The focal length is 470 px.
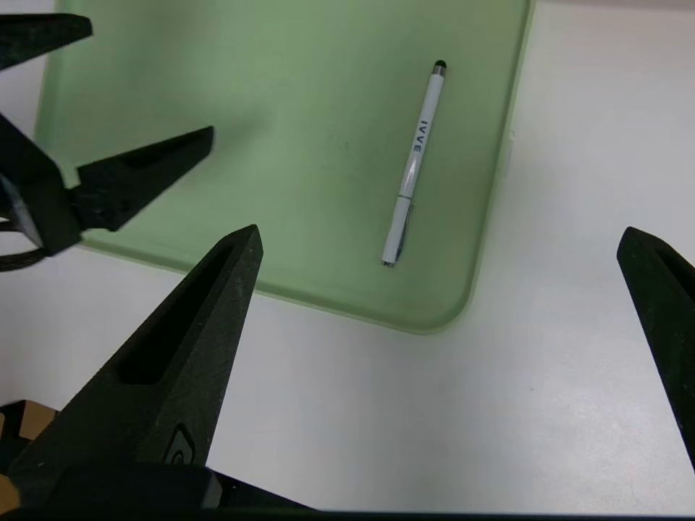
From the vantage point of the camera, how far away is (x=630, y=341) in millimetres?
265

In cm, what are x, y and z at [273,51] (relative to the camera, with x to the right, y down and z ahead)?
(-5.4, -15.5, 35.4)

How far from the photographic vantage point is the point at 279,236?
1.144ft

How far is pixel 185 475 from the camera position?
5.9 centimetres

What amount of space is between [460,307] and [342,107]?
16.2 centimetres

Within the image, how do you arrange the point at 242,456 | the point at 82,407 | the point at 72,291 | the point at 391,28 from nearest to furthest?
the point at 82,407 < the point at 391,28 < the point at 242,456 < the point at 72,291

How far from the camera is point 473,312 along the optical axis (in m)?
0.299

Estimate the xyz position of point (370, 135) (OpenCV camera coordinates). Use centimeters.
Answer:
(1.6, -8.6, 32.6)

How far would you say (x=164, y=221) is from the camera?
385 millimetres

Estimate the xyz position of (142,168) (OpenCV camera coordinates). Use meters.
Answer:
(-0.090, -0.041, 0.220)

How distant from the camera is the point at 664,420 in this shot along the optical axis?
0.257 m

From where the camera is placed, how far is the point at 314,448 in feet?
1.104

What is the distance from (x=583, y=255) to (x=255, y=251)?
229 mm

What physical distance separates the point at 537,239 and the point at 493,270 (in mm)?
34

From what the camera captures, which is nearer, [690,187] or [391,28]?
[690,187]

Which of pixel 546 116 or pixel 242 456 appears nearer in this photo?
pixel 546 116

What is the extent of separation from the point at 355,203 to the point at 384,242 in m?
0.034

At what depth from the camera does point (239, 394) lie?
1.177 ft

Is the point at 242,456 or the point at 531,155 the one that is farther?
the point at 242,456

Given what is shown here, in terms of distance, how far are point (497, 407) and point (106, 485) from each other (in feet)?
0.896

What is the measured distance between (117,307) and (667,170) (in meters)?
0.411

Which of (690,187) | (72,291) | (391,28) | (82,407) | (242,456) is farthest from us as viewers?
(72,291)

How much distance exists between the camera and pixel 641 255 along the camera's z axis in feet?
0.337
